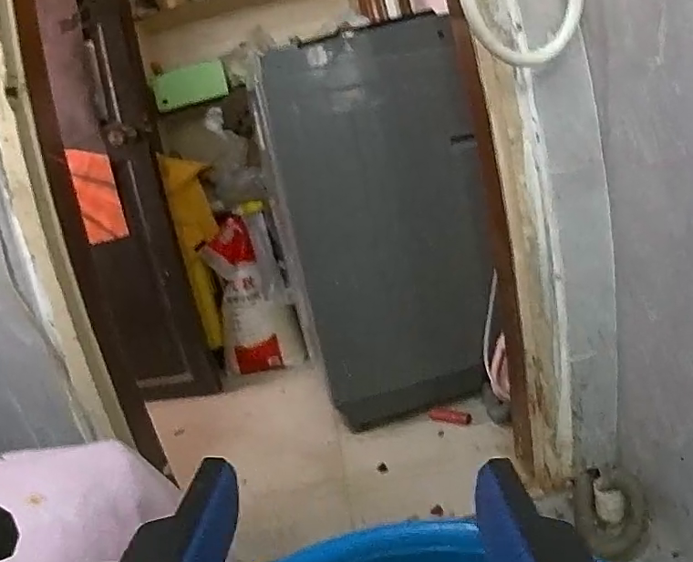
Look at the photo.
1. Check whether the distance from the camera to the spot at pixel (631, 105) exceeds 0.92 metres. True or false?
False.
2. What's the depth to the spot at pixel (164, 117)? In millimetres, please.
1713 millimetres.
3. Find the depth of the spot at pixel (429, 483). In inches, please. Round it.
40 inches.
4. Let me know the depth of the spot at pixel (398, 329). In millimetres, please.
1195 millimetres.
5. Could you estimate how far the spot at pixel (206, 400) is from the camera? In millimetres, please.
1596 millimetres.
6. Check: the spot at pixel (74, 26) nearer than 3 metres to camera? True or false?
True.
